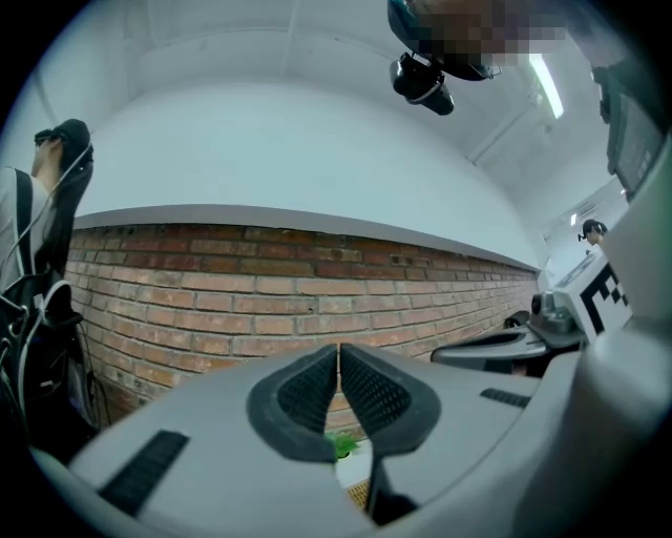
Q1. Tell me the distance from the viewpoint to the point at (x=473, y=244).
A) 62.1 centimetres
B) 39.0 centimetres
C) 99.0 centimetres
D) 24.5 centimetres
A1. A

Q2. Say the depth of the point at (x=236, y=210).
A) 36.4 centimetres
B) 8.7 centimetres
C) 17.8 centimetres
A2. A

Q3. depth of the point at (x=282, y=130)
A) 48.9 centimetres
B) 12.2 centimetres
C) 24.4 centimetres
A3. A

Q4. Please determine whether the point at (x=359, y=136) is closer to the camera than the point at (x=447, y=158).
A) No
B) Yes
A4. B

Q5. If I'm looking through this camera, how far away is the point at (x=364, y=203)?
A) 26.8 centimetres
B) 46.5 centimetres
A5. B

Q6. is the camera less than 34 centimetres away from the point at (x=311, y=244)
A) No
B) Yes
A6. A

